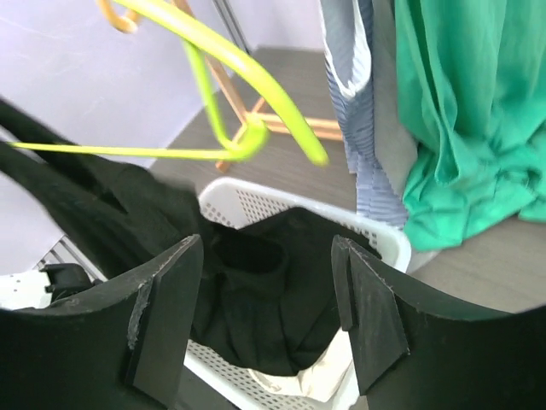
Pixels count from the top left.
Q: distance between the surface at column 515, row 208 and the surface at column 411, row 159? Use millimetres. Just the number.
153

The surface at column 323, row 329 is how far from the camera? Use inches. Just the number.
16.5

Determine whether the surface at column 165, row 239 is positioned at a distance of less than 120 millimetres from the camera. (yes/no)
No.

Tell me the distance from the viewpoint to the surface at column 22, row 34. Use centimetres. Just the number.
63.2

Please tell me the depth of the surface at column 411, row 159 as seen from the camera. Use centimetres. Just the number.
42.6

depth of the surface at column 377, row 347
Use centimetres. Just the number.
9.0

